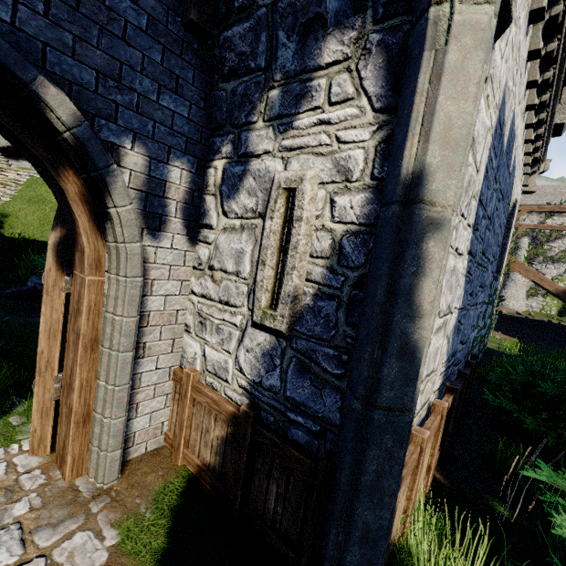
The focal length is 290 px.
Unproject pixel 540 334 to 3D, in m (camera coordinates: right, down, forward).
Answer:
(16.54, 3.30, 18.87)

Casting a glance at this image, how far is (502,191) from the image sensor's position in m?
6.53

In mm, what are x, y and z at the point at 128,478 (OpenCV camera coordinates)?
(-1704, 2152, 3209)

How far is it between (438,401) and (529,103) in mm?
7674

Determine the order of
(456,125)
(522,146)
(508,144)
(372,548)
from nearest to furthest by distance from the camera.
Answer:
(456,125), (372,548), (508,144), (522,146)

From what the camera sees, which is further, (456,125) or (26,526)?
(26,526)

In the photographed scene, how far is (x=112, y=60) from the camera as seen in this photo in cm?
263

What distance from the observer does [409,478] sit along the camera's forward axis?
2.92 m

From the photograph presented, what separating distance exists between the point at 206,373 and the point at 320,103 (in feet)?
9.96

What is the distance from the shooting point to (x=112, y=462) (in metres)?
3.05

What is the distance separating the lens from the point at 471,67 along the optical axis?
1752 mm

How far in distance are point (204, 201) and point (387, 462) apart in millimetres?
3180

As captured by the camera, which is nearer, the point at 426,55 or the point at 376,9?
the point at 426,55

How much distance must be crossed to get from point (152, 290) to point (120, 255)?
64 cm

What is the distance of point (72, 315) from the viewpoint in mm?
3057

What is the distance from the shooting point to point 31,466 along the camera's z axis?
315 centimetres

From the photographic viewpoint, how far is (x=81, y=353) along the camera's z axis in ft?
9.59

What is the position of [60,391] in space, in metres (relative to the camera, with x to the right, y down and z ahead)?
(-2.47, 1.20, 3.23)

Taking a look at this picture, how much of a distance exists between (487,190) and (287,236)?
3917mm

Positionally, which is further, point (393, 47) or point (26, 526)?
point (26, 526)

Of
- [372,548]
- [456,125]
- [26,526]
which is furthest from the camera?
[26,526]

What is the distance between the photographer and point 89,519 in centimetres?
269

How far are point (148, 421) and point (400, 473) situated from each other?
2.92 m
